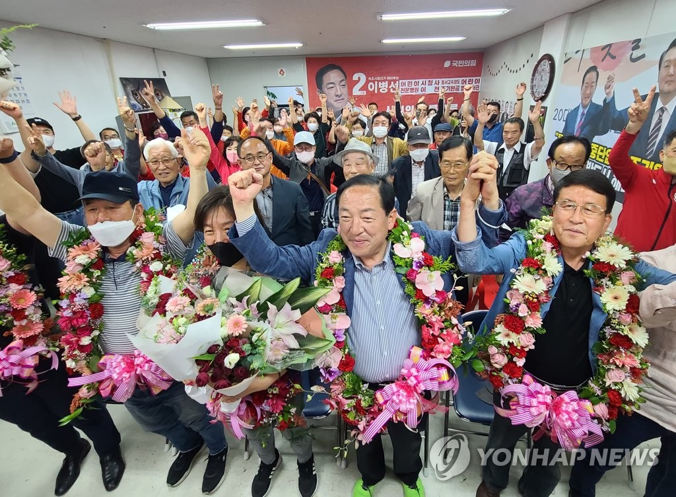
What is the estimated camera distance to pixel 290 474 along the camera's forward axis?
2.19 m

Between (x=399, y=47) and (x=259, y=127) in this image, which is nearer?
(x=259, y=127)

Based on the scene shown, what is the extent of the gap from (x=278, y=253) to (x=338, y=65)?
1171 cm

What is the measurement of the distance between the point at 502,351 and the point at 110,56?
9.20 metres

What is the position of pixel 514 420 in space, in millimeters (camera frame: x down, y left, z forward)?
(817, -838, 1551)

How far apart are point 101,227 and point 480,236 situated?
188 centimetres

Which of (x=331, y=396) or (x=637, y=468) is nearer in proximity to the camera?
(x=331, y=396)

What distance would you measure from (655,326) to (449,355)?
0.87 meters

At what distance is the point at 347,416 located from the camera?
5.31 feet

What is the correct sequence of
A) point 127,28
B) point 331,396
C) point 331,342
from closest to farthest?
point 331,342 → point 331,396 → point 127,28

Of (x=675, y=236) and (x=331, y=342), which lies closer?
(x=331, y=342)

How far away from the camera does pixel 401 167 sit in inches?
147

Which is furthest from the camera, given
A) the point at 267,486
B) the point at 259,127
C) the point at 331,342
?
the point at 259,127

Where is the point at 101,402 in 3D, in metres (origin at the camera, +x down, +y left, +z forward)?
(1.03, 1.58, 2.18)

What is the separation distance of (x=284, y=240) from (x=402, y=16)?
6.14 m

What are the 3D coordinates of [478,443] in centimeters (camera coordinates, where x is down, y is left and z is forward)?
(137, -98, 229)

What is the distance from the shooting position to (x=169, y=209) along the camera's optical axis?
214 cm

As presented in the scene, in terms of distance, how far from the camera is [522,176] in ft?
13.2

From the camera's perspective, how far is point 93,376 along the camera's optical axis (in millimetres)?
1673

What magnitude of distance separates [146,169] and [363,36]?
6.82m

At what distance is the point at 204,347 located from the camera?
121cm

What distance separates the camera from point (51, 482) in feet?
7.33

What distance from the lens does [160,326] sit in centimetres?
127
